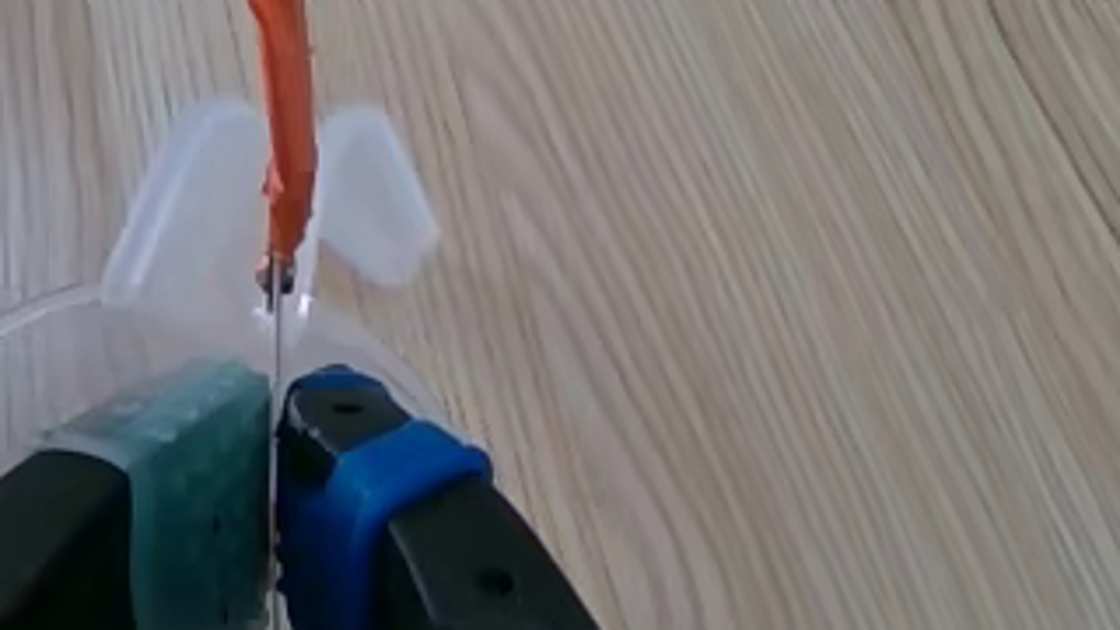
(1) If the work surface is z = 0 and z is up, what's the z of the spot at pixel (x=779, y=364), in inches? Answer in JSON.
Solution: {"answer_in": 0.0}
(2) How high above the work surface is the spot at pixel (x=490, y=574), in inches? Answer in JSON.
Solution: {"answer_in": 6.0}
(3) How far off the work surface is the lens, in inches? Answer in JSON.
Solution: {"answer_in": 9.5}
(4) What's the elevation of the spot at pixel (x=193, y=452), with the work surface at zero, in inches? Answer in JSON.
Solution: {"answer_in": 5.6}
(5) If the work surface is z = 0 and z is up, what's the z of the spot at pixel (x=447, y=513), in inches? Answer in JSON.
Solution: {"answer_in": 5.8}
